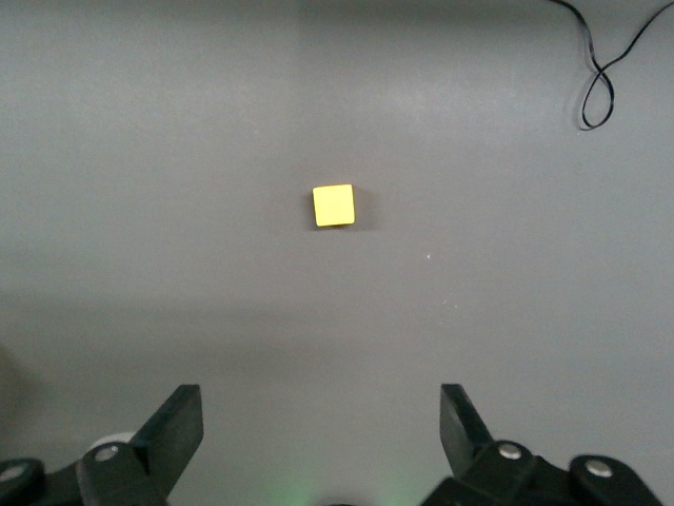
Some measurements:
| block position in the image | <334, 206> |
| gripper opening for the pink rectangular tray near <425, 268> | not visible |
